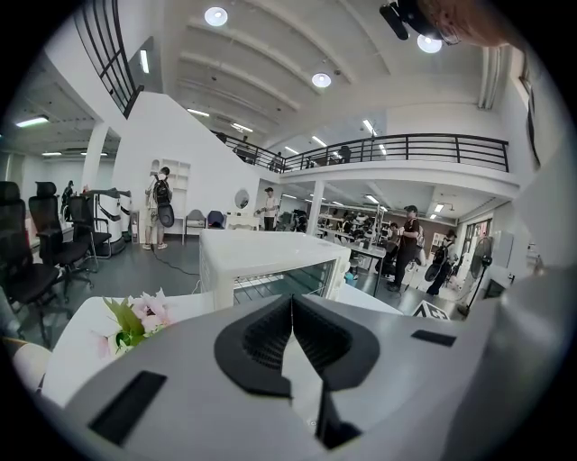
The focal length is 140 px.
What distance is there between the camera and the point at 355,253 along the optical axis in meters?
2.45

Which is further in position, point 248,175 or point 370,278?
point 248,175

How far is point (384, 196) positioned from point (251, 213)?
200.60 inches

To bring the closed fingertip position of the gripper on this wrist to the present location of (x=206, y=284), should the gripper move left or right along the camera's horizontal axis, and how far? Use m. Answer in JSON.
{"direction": "left", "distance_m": 0.194}

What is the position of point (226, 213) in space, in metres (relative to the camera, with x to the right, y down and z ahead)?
(-1.648, -0.421, 3.415)

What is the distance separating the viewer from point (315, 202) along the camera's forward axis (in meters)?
4.47

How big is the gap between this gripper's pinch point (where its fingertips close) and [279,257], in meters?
0.16

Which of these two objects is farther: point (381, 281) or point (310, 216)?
point (310, 216)

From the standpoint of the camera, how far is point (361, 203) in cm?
746.0

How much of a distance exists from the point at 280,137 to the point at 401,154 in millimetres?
5865

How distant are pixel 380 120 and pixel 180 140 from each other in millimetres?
6786

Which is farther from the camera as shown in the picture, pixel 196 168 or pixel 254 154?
pixel 254 154

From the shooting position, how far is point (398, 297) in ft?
7.04

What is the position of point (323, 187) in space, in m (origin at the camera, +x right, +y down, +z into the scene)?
(1.163, -1.421, 4.408)

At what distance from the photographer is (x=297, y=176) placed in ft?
16.89

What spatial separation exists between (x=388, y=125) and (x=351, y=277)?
167.15 inches

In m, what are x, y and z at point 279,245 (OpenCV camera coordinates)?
(-0.026, 0.041, 0.353)

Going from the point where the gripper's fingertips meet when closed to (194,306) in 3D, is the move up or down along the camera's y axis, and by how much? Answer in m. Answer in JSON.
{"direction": "down", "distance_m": 0.210}

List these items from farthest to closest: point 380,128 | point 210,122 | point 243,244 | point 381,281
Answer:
point 210,122, point 380,128, point 381,281, point 243,244

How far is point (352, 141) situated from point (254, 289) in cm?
481.9

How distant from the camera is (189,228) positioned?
3081 millimetres

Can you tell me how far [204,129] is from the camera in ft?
8.82

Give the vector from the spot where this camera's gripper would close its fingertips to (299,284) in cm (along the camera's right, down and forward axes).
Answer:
(3.5, 16.3, 40.4)

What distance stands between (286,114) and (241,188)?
197.26 inches

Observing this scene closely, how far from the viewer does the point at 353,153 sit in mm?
4240

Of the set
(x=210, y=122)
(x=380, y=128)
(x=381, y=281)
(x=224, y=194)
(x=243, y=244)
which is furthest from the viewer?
(x=210, y=122)

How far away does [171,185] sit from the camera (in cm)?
253.6
